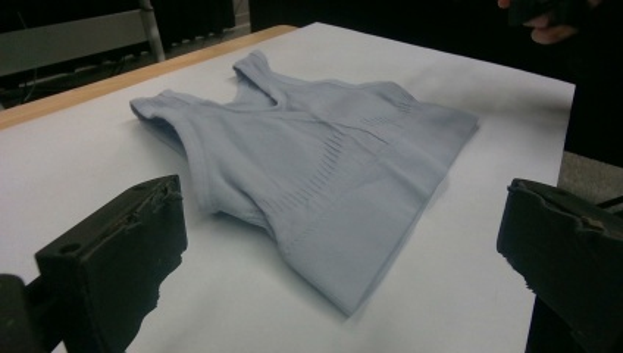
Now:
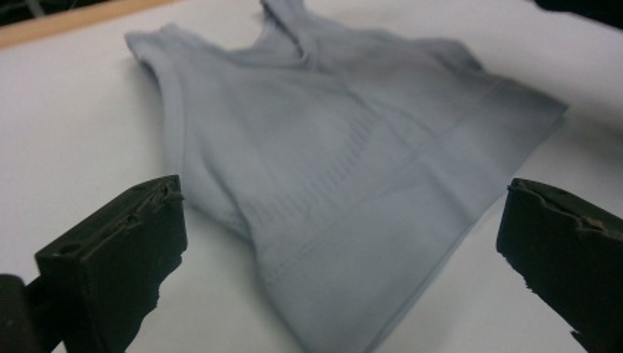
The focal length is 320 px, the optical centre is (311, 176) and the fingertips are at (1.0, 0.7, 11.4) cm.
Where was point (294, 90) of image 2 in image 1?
[278, 124]
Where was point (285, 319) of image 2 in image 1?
[304, 278]
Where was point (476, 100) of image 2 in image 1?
[413, 119]
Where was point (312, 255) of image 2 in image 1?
[315, 232]
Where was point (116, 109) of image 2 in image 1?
[129, 158]
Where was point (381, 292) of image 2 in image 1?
[370, 250]
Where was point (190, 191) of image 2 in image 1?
[217, 197]
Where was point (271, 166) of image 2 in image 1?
[273, 176]
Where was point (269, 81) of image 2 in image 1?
[257, 120]
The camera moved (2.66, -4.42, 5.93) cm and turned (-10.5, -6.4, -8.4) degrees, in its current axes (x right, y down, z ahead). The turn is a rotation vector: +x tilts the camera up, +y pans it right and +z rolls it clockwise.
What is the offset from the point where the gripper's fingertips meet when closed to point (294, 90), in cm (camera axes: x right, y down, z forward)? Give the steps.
Same point in image 1: (278, 124)
Lens distortion: small
With the camera's turn undone = (278, 124) rotated by (10.5, 6.4, 8.4) degrees = (326, 60)
Shift in x = 326 - 294 = 32 px
Pixels from centre = 326 - 311 = 15 px
Depth = (focal length * move right - pixels from centre * move ahead) / shift = (320 * 2.66 - 15 * 5.93) / 32 = (851.2 - 88.95) / 32 = 762.25 / 32 = 23.8 cm
Right of the camera = (x - centre x) * depth / focal length = (294 - 311) * 23.8 / 320 = -1.3 cm
Down from the camera = (y - centre y) * depth / focal length = (90 - 176) * 23.8 / 320 = -6.4 cm
Offset = (right, down, depth) - fingertips = (-1.3, -6.4, 23.8) - (1.0, 0.7, 11.4) = (-2.3, -7.1, 12.4) cm
Between the fingers? no
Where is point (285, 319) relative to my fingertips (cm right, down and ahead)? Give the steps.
Same point in image 1: (304, 278)
Lens distortion: small
With the camera's turn undone = (304, 278) rotated by (10.5, 6.4, 8.4) degrees = (329, 217)
Shift in y = 217 - 319 = -102 px
Pixels from centre = 217 - 176 = 41 px
Depth = (focal length * move down - pixels from centre * move ahead) / shift = (320 * (-4.42) - 41 * 5.93) / (-102) = (-1414.4 - 243.13) / (-102) = -1657.53 / (-102) = 16.3 cm
Right of the camera = (x - centre x) * depth / focal length = (285 - 311) * 16.3 / 320 = -1.3 cm
Down from the camera = (y - centre y) * depth / focal length = (319 - 176) * 16.3 / 320 = 7.3 cm
Offset = (right, down, depth) - fingertips = (-1.3, 7.3, 16.3) - (1.0, 0.7, 11.4) = (-2.3, 6.6, 4.9) cm
Between the fingers? no
